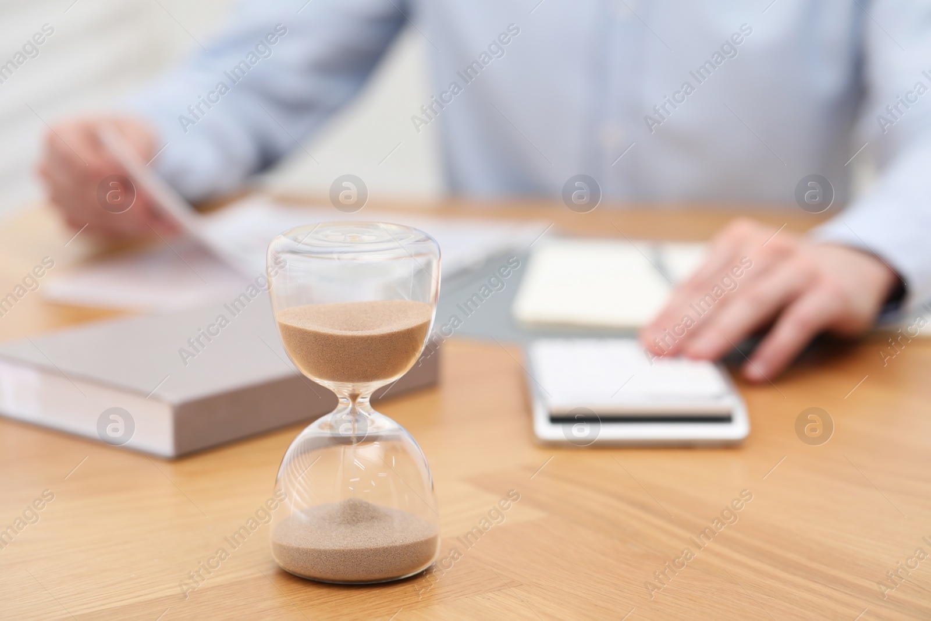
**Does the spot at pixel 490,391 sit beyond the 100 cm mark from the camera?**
no

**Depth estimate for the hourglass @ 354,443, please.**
52.9 cm

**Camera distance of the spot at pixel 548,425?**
65.0 cm

